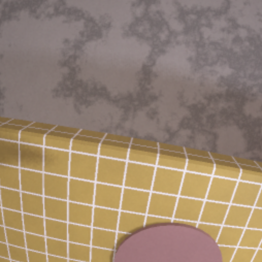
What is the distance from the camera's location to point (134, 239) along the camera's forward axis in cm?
19.5

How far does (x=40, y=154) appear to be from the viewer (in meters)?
0.187

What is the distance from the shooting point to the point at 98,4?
38.00 inches

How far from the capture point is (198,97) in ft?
3.367

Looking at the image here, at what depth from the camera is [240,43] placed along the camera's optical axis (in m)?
0.950

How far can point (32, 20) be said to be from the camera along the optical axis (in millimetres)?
1000

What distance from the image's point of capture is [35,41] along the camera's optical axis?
1023mm

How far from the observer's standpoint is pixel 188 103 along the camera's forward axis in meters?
1.037

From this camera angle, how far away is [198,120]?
41.35 inches

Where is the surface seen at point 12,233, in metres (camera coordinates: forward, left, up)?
(0.211, 0.108, -0.087)
